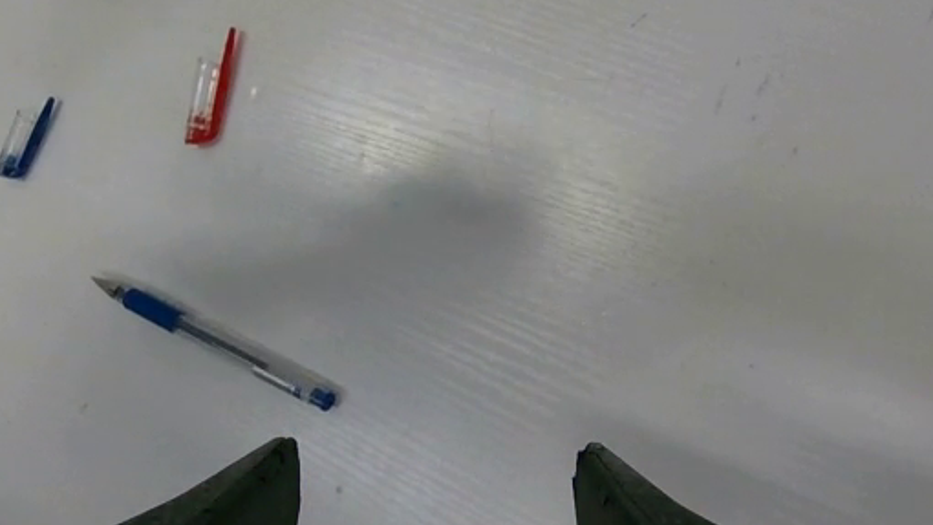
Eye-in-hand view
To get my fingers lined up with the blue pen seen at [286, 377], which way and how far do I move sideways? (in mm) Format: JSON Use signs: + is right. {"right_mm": -69}
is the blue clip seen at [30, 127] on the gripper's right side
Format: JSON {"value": false}
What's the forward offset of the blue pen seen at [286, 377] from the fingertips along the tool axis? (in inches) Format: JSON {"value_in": 4.3}
